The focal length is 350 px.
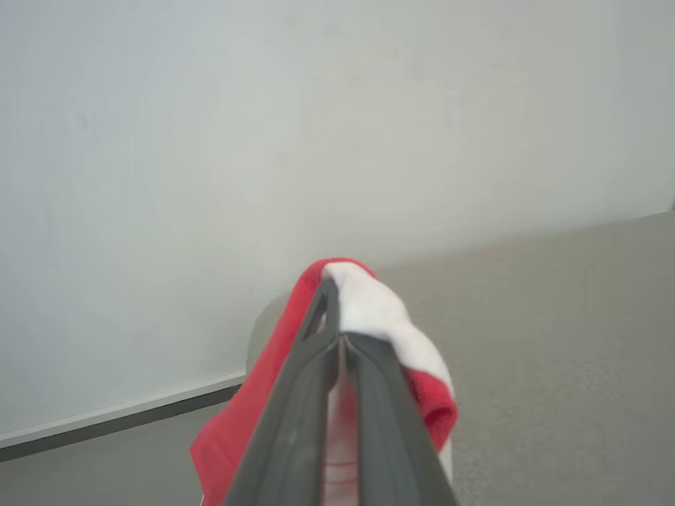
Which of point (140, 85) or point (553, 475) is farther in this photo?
point (140, 85)

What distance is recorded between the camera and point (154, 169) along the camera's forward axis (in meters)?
0.537

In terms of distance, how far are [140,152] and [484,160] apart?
1.938 ft

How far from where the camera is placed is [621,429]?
26.5cm

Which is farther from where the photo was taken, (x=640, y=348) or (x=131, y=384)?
(x=131, y=384)

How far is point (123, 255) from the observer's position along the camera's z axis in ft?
1.912

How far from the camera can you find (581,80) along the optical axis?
636mm

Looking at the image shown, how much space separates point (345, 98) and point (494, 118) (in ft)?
0.927

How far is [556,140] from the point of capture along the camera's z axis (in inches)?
27.18

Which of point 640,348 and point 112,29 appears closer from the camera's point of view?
point 640,348

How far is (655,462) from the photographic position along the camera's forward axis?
0.793 feet

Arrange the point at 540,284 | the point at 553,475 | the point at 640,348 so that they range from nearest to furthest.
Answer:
the point at 553,475 < the point at 640,348 < the point at 540,284

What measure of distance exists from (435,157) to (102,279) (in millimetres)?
618

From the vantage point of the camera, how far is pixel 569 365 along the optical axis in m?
0.323

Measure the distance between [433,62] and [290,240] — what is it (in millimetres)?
378

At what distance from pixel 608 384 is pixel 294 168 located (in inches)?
20.10

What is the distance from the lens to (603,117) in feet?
2.273

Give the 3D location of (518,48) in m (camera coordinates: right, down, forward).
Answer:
(0.302, -0.342, 0.579)

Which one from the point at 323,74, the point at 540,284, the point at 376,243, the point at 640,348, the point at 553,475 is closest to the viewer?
the point at 553,475

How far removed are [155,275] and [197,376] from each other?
0.261 m

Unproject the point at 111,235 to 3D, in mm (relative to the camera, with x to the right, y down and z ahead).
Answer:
(-355, -28, 563)

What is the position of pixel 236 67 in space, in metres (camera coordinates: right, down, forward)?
(-0.138, -0.255, 0.502)

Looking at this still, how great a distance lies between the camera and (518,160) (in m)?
0.691
